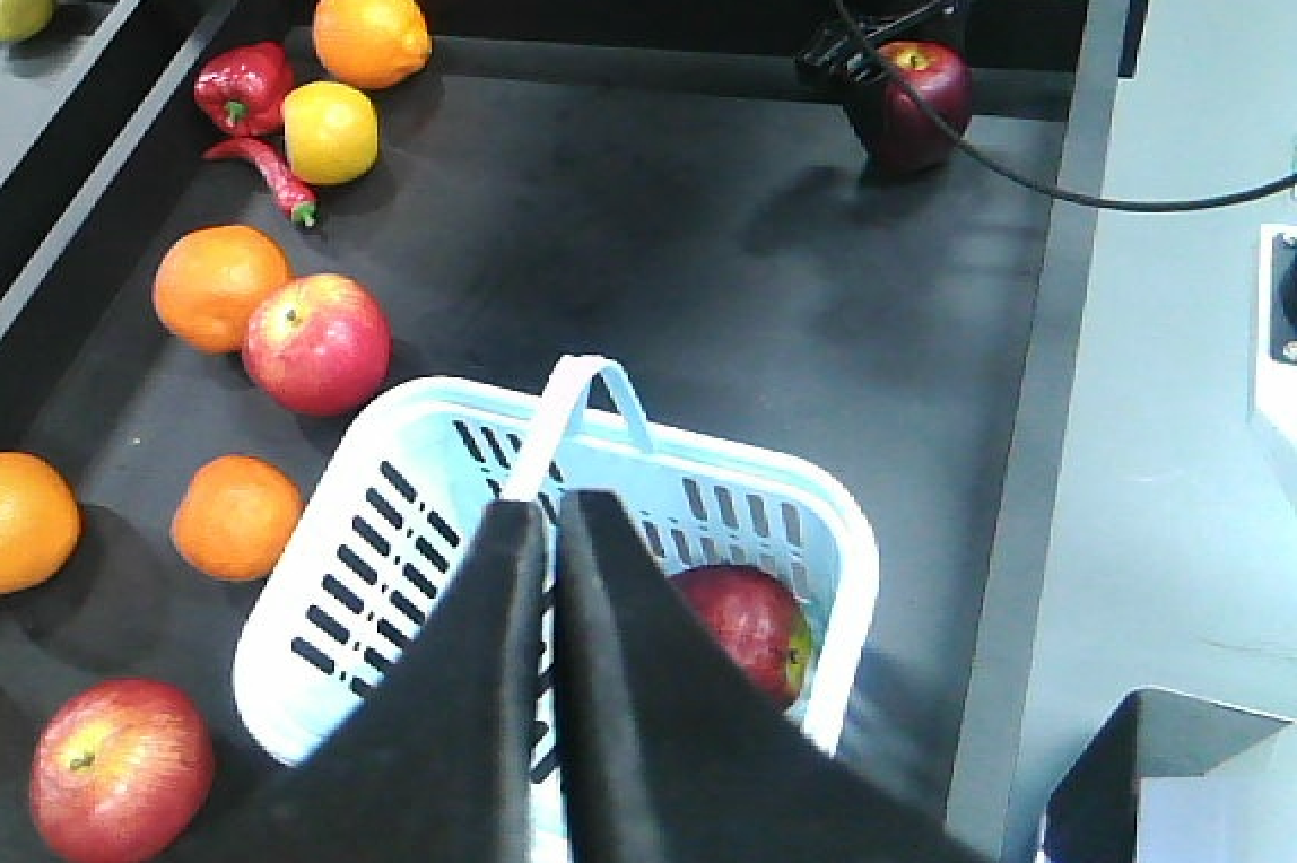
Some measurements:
Operator: For a 0.2 metres opening, is the lemon near x=328, y=129 narrow enough? Reply YES or NO.
Robot: YES.
Operator: Quick check: width of the red pepper near x=245, y=86?
Robot: Approximately 0.083 metres.
Operator: need distance the red pepper near x=245, y=86 to the black shelf near x=642, y=249
Robot: Approximately 0.380 metres.
Operator: please estimate depth for the red apple near x=315, y=344
Robot: Approximately 0.723 metres.
Operator: Of the two, the pale blue basket near x=396, y=543 and the black shelf near x=642, y=249, which is closest to the camera?
Robot: The pale blue basket.
